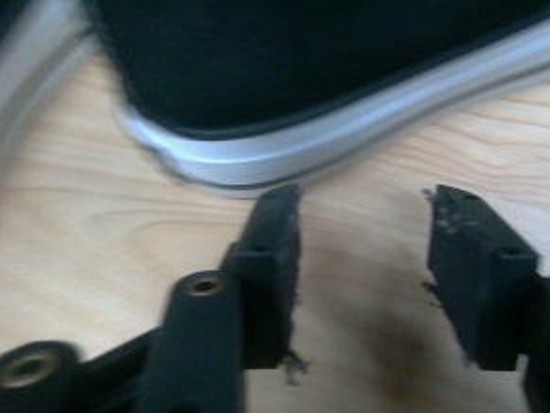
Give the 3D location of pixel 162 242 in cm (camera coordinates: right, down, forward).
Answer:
(-3.4, 1.1, 13.1)

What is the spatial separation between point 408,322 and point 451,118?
7.0 cm

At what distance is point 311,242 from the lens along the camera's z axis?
0.123 m

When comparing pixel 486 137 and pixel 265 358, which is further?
pixel 486 137

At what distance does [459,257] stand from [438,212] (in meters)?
0.014

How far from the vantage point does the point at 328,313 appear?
11.3 centimetres

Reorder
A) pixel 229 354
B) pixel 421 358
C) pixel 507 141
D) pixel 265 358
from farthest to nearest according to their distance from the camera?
pixel 507 141 > pixel 421 358 > pixel 265 358 > pixel 229 354

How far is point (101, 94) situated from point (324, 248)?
104 mm

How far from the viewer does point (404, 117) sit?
117 mm

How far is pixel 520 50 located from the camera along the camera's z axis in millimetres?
111

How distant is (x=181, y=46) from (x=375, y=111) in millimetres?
53

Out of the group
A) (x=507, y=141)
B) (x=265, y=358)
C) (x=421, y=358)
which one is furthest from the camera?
(x=507, y=141)

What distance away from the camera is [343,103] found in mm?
107

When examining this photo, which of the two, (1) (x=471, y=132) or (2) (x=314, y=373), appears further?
(1) (x=471, y=132)

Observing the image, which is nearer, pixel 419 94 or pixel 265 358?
pixel 265 358

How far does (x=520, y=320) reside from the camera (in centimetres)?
6.9

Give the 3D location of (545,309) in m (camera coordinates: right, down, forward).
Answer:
(0.044, 0.017, 0.063)

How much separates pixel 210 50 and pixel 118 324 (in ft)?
0.260

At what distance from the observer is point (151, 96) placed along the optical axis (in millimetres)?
99

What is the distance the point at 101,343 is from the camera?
12.0 centimetres

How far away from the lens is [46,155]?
153 millimetres

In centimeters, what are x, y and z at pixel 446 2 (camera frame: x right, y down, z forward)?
(4.2, -5.0, 9.6)
